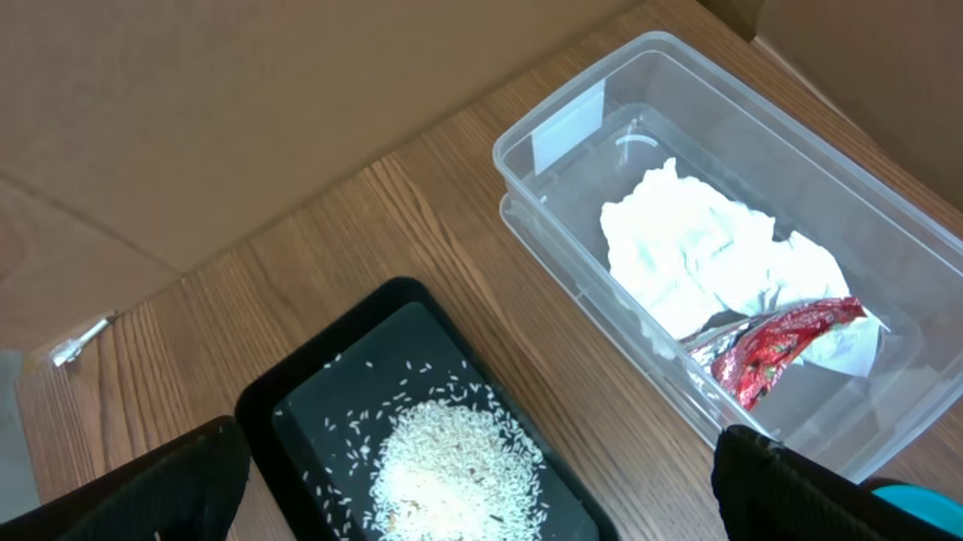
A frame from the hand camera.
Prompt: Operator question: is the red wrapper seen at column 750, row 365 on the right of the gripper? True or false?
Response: True.

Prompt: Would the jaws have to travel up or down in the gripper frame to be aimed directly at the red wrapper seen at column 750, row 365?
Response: Down.

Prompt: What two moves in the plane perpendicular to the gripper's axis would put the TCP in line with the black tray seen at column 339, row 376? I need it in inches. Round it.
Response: 5in to the left; 8in down.

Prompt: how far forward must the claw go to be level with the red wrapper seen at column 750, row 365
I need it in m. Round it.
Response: 0.23m.

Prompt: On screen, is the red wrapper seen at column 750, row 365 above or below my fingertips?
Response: Above.

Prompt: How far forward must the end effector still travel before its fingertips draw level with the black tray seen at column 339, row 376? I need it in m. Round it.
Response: 0.27m.

